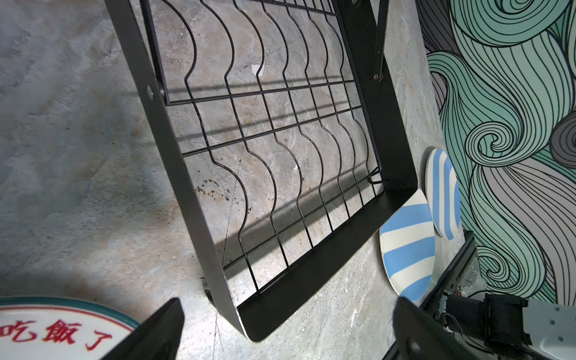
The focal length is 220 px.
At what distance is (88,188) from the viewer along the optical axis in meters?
0.147

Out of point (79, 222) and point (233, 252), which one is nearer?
point (79, 222)

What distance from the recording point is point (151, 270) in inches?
6.40

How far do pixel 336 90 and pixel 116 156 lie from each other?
0.264 metres

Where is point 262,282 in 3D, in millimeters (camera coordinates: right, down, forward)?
(-25, 94, 213)

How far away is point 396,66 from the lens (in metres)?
0.456

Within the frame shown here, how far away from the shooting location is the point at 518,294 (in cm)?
59.1

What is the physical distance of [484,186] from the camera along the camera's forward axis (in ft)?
1.969

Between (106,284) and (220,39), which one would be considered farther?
(220,39)

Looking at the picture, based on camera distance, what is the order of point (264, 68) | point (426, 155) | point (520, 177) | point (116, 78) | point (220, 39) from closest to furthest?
point (116, 78) → point (220, 39) → point (264, 68) → point (426, 155) → point (520, 177)

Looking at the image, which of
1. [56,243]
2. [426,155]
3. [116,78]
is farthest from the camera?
[426,155]

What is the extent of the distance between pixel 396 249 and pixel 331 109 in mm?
239

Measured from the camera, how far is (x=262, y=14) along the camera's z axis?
24.1 centimetres

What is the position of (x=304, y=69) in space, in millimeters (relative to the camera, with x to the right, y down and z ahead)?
(21, -129, 272)

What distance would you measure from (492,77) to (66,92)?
79.8 centimetres

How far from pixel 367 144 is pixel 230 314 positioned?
28.4 cm

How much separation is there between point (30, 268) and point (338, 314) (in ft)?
0.923

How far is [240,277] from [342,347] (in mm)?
172

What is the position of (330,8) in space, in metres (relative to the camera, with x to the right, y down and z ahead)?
(0.061, -0.230, 0.313)

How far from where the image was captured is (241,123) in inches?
8.41

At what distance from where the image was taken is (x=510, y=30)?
511mm

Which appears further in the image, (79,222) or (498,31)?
(498,31)

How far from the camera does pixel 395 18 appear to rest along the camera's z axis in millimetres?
482
